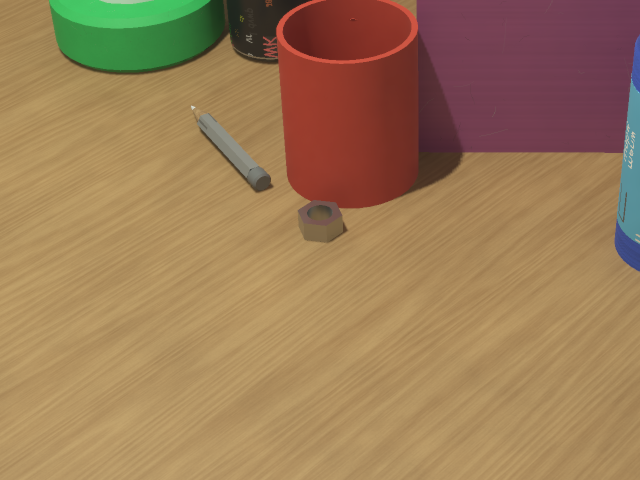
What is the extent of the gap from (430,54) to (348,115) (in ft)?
0.21

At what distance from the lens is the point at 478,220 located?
66.1 centimetres

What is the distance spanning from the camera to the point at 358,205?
67.3 centimetres

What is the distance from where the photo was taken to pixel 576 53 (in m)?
0.67

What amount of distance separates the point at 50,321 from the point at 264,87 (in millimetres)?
216

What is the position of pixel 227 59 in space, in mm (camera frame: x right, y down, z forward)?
(-54, -105, 796)

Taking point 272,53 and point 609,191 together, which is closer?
point 609,191

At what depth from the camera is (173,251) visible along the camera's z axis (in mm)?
653

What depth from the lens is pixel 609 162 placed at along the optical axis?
695 millimetres

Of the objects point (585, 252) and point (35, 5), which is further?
point (35, 5)

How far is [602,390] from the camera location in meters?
0.56

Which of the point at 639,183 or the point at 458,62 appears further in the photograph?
the point at 458,62

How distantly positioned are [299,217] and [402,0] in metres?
0.24

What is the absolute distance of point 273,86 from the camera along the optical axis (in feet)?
2.52

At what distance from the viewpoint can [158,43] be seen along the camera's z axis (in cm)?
77.7

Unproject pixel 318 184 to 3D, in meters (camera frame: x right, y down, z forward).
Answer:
(-0.001, -0.027, 0.670)

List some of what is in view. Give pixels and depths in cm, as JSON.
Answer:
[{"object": "mug", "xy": [350, 101], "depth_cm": 63.6}]

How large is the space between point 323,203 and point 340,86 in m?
0.06
